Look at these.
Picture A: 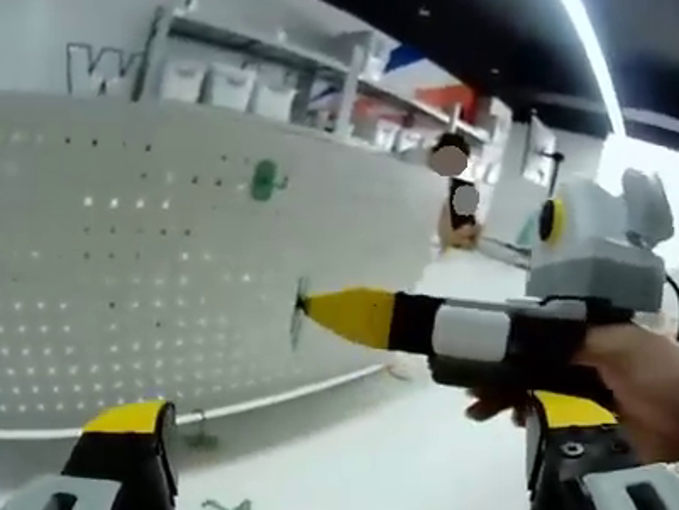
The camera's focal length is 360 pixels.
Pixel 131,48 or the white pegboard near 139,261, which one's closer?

The white pegboard near 139,261

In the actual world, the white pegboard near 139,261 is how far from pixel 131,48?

Roughly 2.58 meters

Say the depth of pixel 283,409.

Roughly 0.49 meters

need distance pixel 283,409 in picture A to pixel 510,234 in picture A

Roughly 5.15 meters

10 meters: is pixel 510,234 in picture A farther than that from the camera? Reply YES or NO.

NO

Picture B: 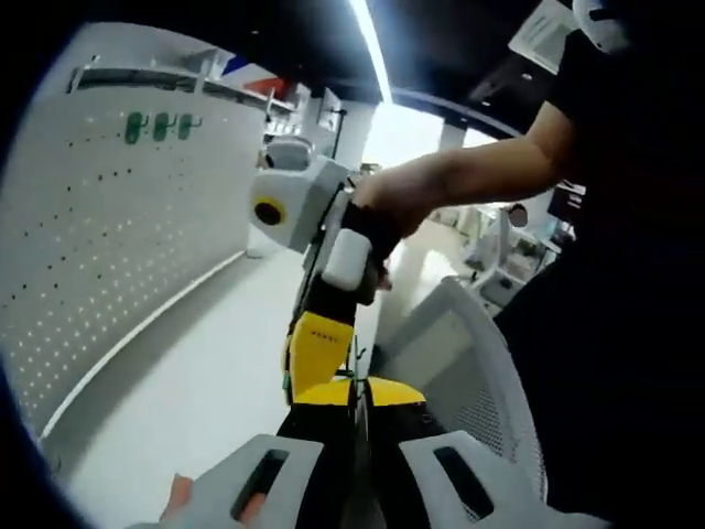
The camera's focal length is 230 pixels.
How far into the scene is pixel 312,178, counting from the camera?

Roughly 0.15 meters

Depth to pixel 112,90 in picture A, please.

Roughly 2.01 meters

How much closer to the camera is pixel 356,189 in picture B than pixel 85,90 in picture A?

1.70 meters

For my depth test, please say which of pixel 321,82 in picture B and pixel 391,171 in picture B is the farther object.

Pixel 321,82 in picture B

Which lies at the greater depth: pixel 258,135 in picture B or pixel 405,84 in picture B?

Pixel 405,84 in picture B

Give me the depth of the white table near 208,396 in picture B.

Roughly 0.23 meters

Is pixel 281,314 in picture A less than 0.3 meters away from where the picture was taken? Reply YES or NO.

NO

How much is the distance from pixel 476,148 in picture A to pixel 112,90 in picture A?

Roughly 4.27 meters

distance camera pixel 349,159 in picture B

Roughly 4.94 meters

